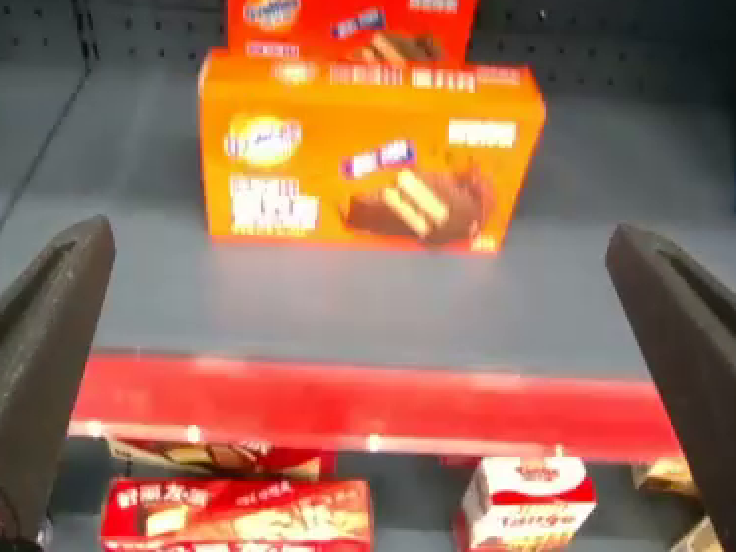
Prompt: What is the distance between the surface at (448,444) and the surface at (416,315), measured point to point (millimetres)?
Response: 70 mm

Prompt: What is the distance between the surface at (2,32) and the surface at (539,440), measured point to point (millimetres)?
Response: 500 mm

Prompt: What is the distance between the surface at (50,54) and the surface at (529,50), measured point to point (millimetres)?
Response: 399 mm

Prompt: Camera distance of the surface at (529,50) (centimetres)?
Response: 54.9 cm

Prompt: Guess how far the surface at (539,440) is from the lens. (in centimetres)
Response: 35.1 cm

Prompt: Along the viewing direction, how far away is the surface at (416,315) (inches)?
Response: 14.2 in

